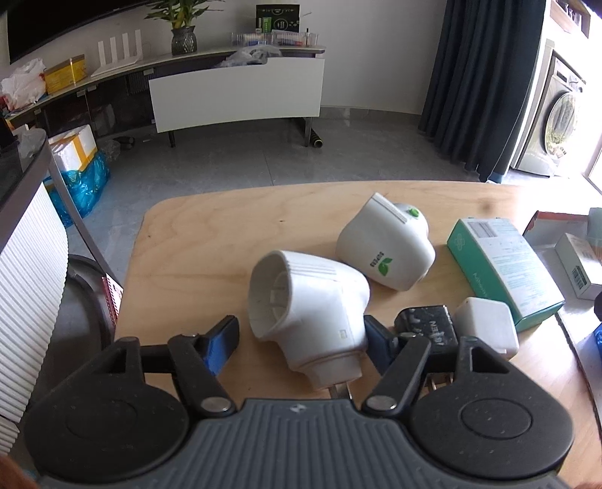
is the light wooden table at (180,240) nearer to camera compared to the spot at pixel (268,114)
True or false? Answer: true
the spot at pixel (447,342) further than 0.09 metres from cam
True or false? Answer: true
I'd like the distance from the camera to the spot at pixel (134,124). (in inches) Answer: I'd say 41.0 inches.
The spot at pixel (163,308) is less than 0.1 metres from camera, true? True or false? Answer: false
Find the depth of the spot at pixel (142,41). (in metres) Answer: The depth is 0.837 metres.
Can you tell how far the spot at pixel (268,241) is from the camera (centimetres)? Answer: About 22.2 centimetres from the camera.
